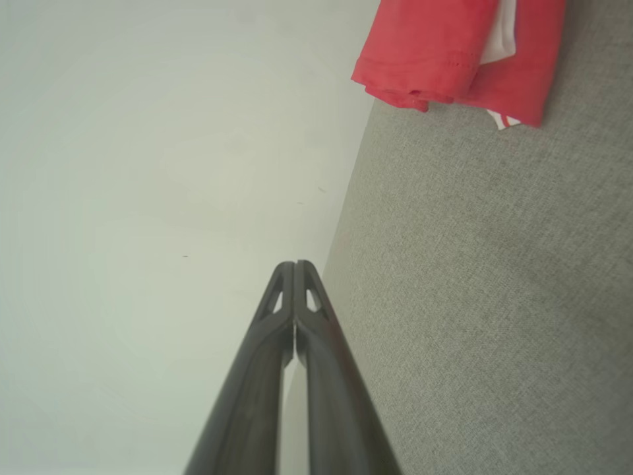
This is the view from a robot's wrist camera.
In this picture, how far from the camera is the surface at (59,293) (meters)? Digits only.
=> 0.513
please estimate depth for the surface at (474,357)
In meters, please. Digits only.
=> 0.187
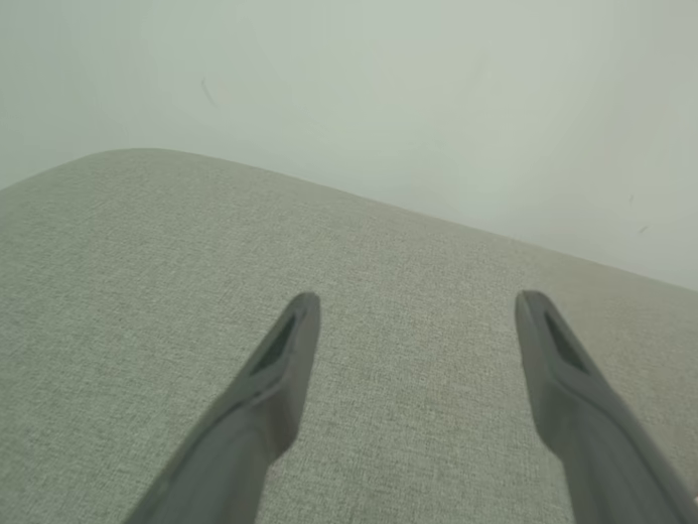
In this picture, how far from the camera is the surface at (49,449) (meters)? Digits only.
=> 0.208
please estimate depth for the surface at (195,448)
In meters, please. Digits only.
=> 0.072
